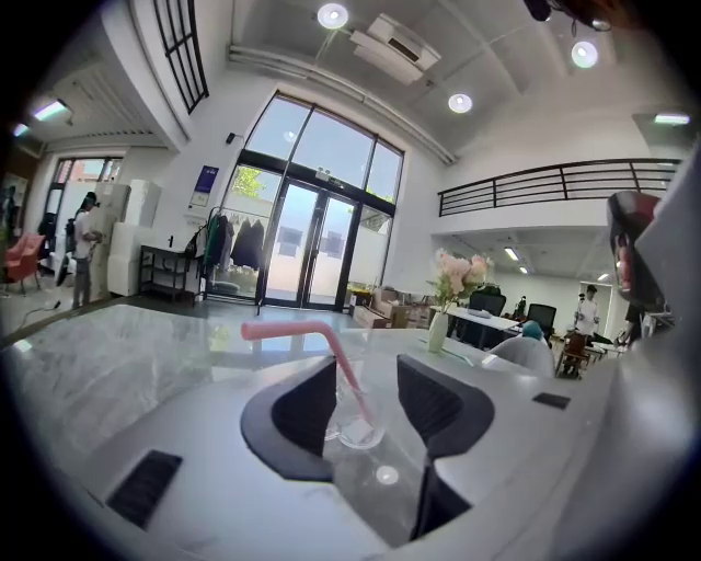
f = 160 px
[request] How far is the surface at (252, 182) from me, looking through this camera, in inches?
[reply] 86.9 in
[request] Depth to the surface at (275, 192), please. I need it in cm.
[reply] 240.9 cm
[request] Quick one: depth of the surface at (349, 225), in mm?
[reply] 3011 mm
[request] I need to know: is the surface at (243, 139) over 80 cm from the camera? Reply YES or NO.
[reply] YES
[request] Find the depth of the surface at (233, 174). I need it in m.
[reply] 2.043 m
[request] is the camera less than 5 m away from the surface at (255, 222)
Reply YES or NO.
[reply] YES
